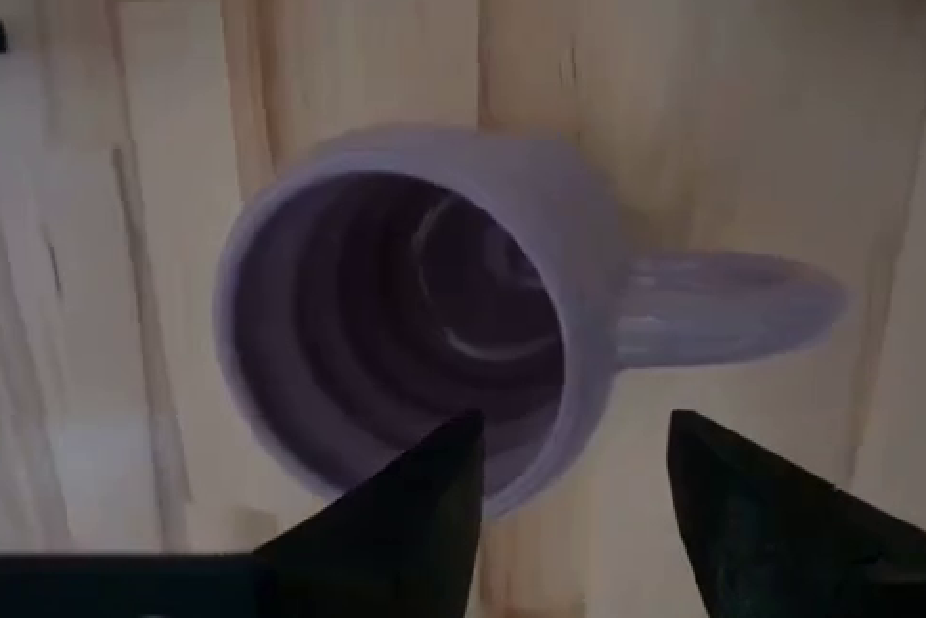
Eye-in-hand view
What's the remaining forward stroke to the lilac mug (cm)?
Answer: The remaining forward travel before the fingers are even with the lilac mug is 10.8 cm.
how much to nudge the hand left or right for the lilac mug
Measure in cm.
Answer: The TCP must translate sideways to align with the lilac mug, by 4.2 cm left.
